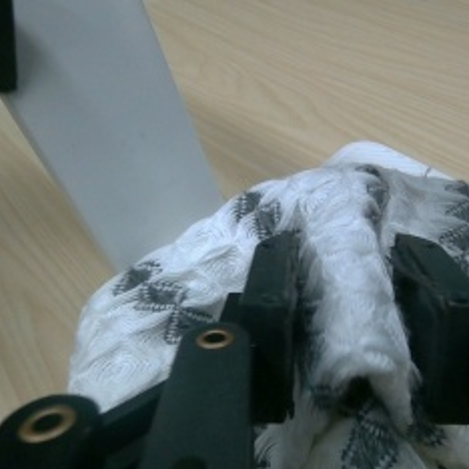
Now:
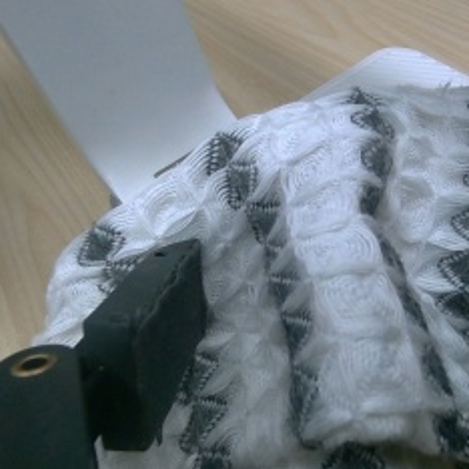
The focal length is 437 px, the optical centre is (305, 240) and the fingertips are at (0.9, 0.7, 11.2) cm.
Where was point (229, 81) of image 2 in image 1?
[213, 172]
